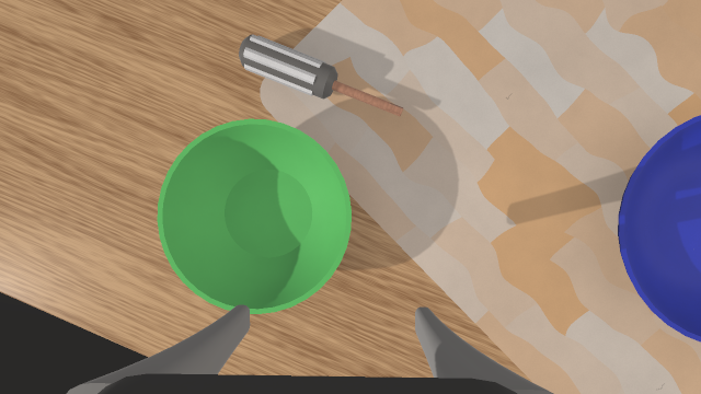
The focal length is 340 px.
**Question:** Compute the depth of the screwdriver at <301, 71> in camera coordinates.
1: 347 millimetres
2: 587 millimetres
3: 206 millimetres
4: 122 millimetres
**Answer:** 3: 206 millimetres

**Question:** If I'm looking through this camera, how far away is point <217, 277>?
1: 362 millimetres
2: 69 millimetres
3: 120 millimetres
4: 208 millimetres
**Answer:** 4: 208 millimetres

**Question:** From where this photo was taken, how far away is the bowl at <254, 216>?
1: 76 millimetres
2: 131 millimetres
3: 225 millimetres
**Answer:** 3: 225 millimetres

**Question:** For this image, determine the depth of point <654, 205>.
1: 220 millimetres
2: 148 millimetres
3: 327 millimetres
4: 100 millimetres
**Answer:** 1: 220 millimetres

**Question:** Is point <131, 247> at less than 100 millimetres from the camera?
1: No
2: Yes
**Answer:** 1: No

